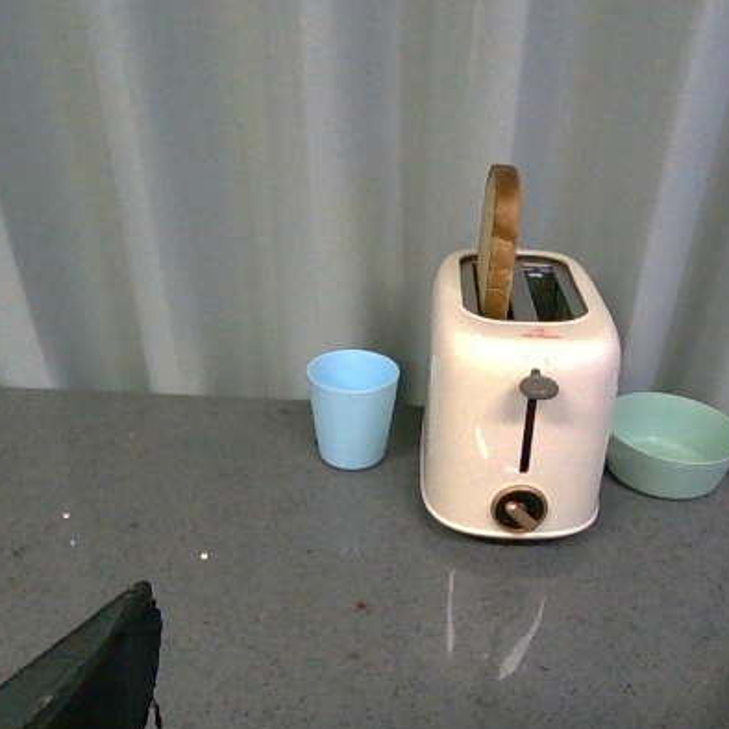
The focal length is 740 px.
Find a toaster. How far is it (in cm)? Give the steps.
Location: (526, 383)
Opposite edges: (428, 387), (613, 402)
Span in the image = √((613 − 428)² + (402 − 387)²) = 186 px
Real span ≈ 12.7 cm
Distance from the camera = focal length × real span ÷ span in the image = 740 × 12.7 ÷ 186 = 50.5 cm
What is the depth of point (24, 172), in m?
0.650
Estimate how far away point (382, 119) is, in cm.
62.8
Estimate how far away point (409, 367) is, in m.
0.759
